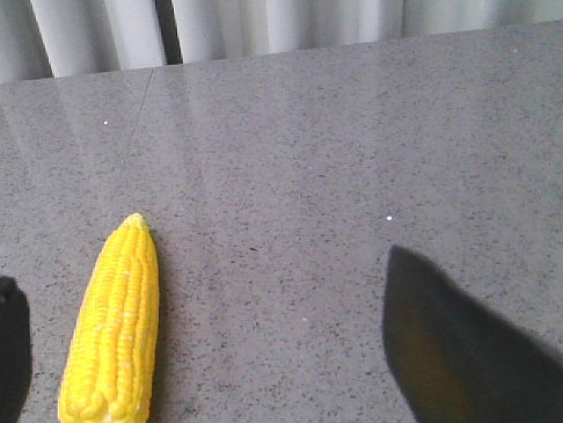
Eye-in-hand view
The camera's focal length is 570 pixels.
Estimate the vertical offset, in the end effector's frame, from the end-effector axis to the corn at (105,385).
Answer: Down: 0.141 meters
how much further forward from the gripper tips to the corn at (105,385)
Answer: 0.135 meters
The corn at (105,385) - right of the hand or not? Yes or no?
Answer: No
